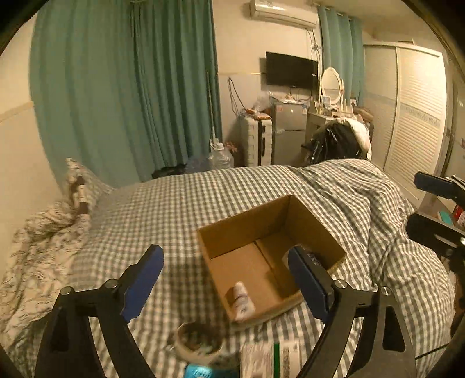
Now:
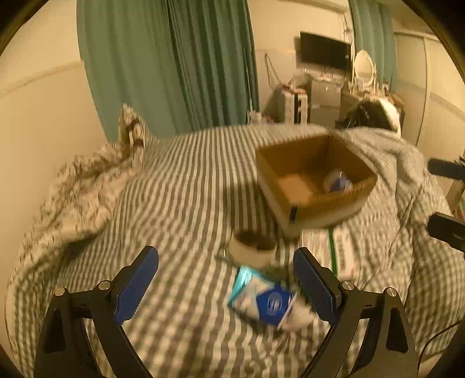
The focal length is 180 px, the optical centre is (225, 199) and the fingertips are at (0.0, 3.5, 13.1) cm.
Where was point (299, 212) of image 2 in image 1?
[243, 323]
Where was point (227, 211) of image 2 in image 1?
[174, 296]
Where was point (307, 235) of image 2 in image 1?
[250, 347]
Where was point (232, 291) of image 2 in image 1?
out of view
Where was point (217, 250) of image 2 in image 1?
[165, 342]
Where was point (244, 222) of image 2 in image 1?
[192, 310]
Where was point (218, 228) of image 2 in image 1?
[166, 318]
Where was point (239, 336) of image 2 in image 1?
out of view
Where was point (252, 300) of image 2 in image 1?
out of view
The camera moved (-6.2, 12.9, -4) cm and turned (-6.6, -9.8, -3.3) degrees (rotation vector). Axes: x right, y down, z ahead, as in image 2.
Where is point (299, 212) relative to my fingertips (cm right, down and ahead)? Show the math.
Same point in image 1: (243, 323)
Lens distortion: too large to triangulate
Estimated depth ≈ 25.5 cm
Right of the camera ≈ 11.2 cm
Down from the camera ≈ 2.0 cm
From the fingertips = (right, down, depth) - fingertips = (11.2, 2.0, 25.5) - (0.0, 3.5, 13.1) = (11.2, -1.5, 12.4) cm
Would closing now pinch that exact spot? no
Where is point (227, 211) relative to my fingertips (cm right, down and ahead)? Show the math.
Same point in image 1: (174, 296)
Lens distortion: too large to triangulate
Estimated depth ≈ 39.6 cm
Right of the camera ≈ 0.3 cm
Down from the camera ≈ 2.7 cm
From the fingertips = (right, down, depth) - fingertips = (0.3, 2.7, 39.6) - (0.0, 3.5, 13.1) = (0.3, -0.8, 26.5) cm
Would closing now pinch that exact spot? no
